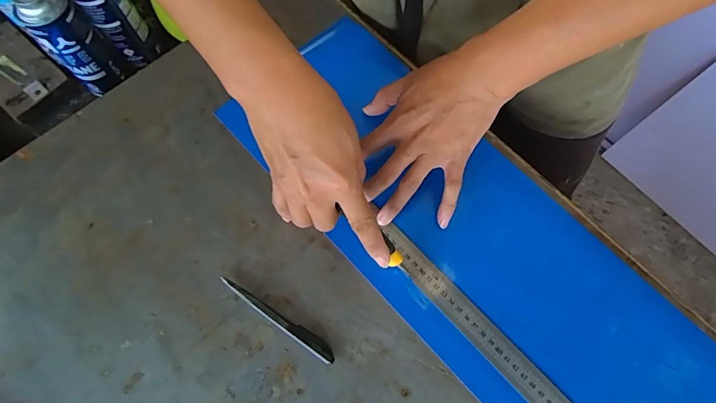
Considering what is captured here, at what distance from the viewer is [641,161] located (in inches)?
62.05

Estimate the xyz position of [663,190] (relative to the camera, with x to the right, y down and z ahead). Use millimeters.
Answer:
(1187, -43, 1578)

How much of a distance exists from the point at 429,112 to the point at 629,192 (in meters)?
1.11

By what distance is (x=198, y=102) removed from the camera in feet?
1.51

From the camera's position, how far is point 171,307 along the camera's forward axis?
388 millimetres

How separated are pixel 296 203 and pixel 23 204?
0.988ft

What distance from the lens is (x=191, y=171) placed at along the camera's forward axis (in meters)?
0.44

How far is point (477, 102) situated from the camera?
367 mm

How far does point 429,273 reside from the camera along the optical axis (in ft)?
1.32

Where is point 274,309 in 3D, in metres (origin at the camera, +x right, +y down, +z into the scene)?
(-0.080, 0.104, 0.391)

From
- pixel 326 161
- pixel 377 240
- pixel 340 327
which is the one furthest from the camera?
pixel 340 327

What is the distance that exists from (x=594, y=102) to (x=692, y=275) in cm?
98.7

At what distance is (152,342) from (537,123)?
1.682 feet

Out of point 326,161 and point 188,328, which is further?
point 188,328

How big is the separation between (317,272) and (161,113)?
25.4 cm

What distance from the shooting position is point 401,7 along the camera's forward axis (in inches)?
18.34

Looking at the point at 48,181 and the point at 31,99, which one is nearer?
the point at 48,181

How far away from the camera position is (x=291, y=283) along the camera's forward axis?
0.40 m

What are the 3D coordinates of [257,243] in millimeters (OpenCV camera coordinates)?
(-101, 42, 411)

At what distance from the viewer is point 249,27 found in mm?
276

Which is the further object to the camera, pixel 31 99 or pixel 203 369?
pixel 31 99

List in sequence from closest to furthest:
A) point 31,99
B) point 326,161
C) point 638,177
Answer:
point 326,161
point 31,99
point 638,177

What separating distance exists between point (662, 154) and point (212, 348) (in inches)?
70.68
